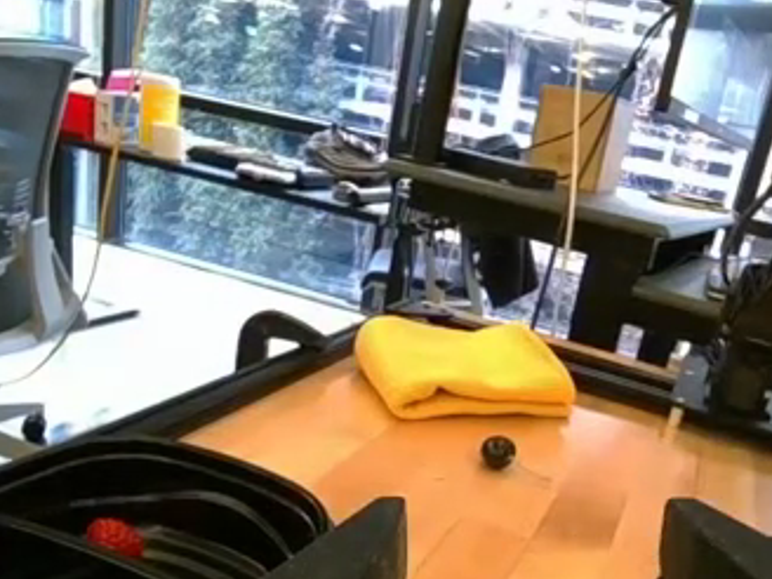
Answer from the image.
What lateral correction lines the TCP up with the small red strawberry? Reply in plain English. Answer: It's 176 millimetres left.
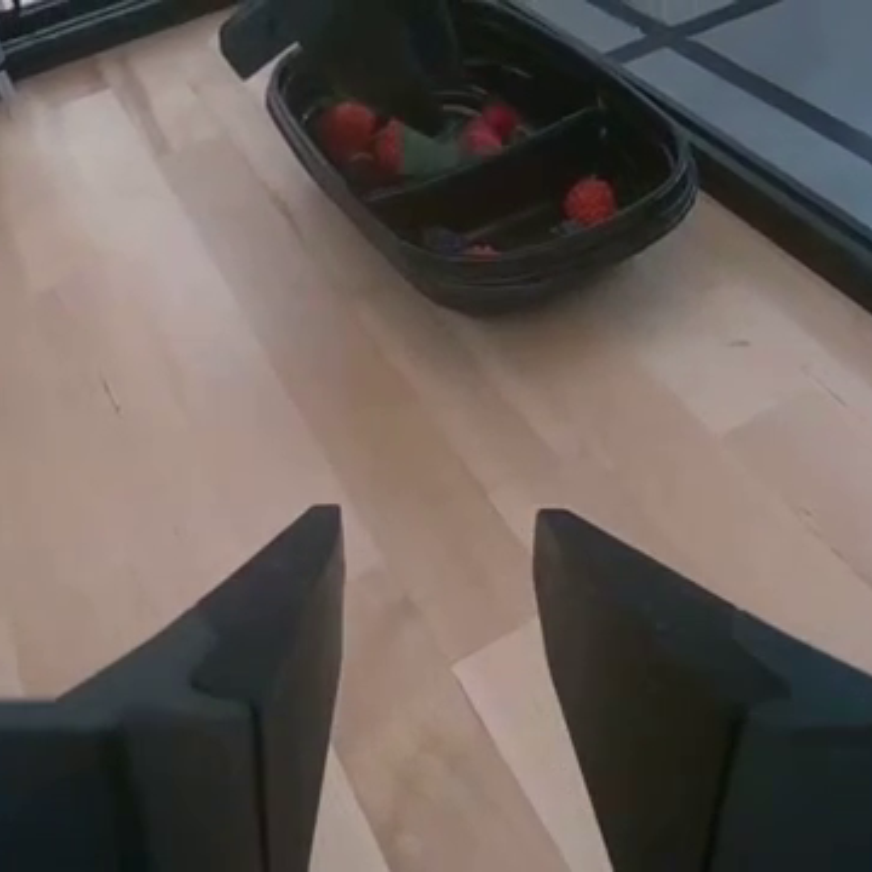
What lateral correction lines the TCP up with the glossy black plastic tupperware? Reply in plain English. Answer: It's 107 millimetres right.
